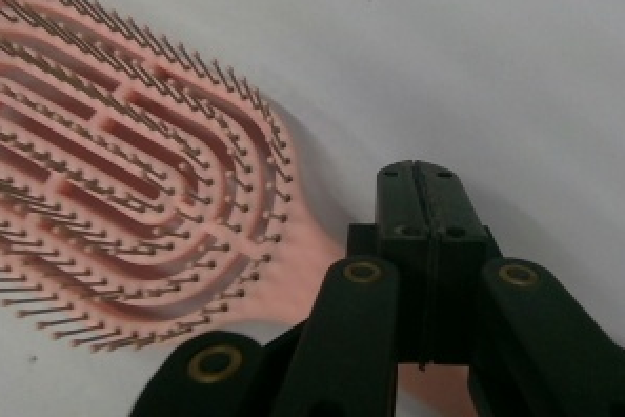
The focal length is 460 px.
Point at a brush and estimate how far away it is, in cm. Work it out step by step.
Pixel: (81, 142)
Edge pixels: (20, 314), (159, 35)
Size in the image = sqrt((159 - 20)^2 + (314 - 35)^2) = 312 px
Actual size ≈ 8.5 cm
Depth = focal length * actual size / size in the image = 460 * 8.5 / 312 = 12.5 cm
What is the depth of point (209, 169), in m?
0.127
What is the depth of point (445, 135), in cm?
13.3
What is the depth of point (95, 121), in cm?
12.9
